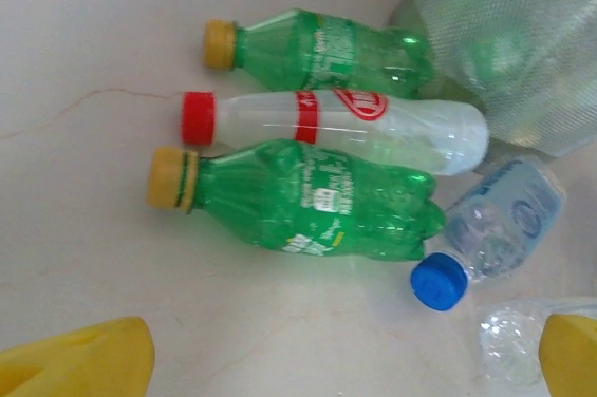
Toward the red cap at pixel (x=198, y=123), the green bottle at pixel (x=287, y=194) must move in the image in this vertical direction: up.
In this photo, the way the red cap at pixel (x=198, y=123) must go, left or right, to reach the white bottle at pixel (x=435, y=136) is right.
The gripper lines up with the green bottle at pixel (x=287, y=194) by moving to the left.
